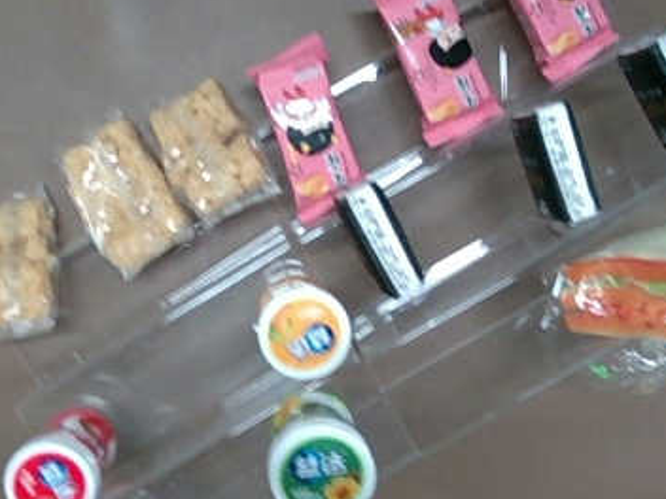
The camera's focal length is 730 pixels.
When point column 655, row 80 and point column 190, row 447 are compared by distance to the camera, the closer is point column 655, row 80.
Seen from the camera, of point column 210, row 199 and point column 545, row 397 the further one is point column 545, row 397.
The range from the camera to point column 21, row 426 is 58.5 centimeters.
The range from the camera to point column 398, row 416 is 61.5 centimeters.
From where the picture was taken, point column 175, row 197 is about 54.3 centimeters away.
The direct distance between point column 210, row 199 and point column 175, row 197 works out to 3.0 centimeters.
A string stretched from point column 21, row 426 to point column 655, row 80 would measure 54.0 centimeters.
